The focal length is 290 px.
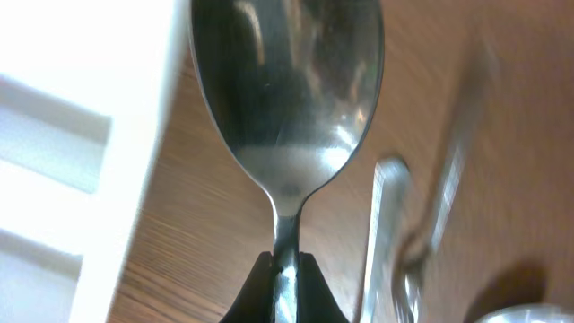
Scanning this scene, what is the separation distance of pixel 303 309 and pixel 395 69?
15.3cm

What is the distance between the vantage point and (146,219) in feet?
0.655

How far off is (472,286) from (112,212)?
248 mm

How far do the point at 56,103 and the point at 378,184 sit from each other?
0.713 ft

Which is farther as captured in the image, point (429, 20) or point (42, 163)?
point (42, 163)

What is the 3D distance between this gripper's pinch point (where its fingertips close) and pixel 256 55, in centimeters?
6.5

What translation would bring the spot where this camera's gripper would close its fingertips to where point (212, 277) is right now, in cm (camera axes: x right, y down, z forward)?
(-5.0, 4.7, 10.8)

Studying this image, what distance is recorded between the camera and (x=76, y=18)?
0.594 ft

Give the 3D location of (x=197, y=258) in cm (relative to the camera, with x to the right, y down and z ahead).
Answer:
(-6.0, 6.8, 20.2)

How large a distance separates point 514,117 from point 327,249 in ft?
0.456

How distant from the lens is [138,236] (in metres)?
0.202

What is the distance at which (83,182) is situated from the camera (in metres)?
0.199

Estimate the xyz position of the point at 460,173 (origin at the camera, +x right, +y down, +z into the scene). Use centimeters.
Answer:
(10.9, 0.8, 17.9)

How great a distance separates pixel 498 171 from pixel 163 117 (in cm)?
21.2

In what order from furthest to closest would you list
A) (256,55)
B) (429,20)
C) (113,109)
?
(113,109) > (429,20) > (256,55)

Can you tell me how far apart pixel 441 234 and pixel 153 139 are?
0.645 ft

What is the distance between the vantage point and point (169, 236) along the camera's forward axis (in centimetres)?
20.1

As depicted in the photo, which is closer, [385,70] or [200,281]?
[385,70]

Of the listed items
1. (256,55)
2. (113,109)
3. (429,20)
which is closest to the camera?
(256,55)

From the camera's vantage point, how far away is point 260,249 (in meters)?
0.197

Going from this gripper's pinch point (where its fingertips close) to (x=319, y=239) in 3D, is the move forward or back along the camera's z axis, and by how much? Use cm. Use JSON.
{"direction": "forward", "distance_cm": 9.8}

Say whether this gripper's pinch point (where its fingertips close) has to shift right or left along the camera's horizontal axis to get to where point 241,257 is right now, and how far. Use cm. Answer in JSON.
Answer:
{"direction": "left", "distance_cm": 2.9}

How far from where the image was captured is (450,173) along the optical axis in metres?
0.179

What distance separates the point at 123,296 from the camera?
0.693 feet

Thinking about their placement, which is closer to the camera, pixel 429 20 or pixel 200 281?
pixel 429 20

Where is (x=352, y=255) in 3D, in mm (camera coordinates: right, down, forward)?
(45, 63, 193)

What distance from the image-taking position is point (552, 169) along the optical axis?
0.571 feet
